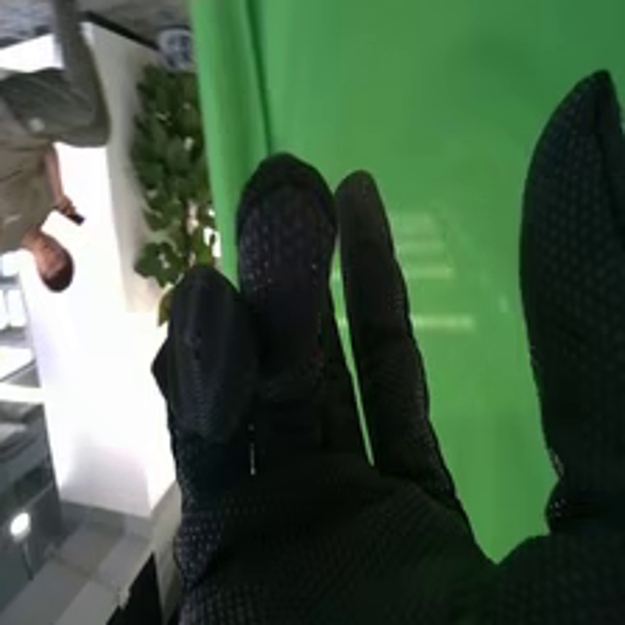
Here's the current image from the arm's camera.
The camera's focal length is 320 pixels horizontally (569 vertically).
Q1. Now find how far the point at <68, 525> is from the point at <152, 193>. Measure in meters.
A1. 2.05

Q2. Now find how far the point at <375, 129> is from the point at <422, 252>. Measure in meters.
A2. 0.28

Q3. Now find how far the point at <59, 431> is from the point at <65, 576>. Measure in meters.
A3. 0.72

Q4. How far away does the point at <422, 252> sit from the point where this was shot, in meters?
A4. 1.06

